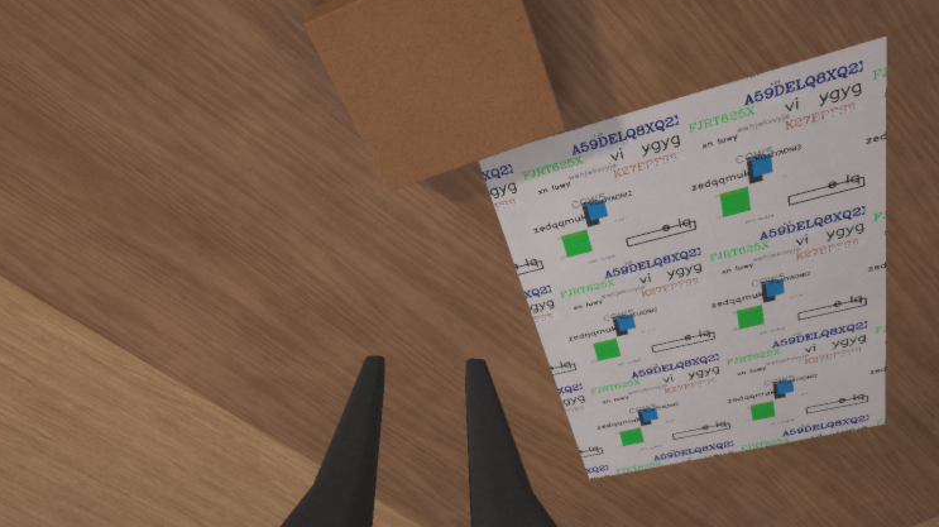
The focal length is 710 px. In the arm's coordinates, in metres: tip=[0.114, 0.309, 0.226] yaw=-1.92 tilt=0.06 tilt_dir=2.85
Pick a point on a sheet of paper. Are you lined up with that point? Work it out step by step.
Sheet of paper: at (710, 263)
Spot straight below the gripper: (431, 23)
Offset right in the image ≈ 0.172 m
Offset up in the image ≈ -0.153 m
Image right, in the arm's axes = (cos(yaw), sin(yaw)) = (cos(-1.92), sin(-1.92)) = (-0.342, -0.940)
Image up, in the arm's axes = (-sin(yaw), cos(yaw)) = (0.940, -0.342)
Move = offset right · image right + offset up · image up = 0.172 · (-0.342, -0.940) + (-0.153) · (0.940, -0.342) = (-0.203, -0.109) m
Goal = tip + move = (0.114, 0.309) + (-0.203, -0.109) = (-0.089, 0.200) m
Distance to move = √((-0.203)² + (-0.109)²) = 0.230 m
Lined up (within 0.02 m)? 0.230 ≥ 0.02, so no
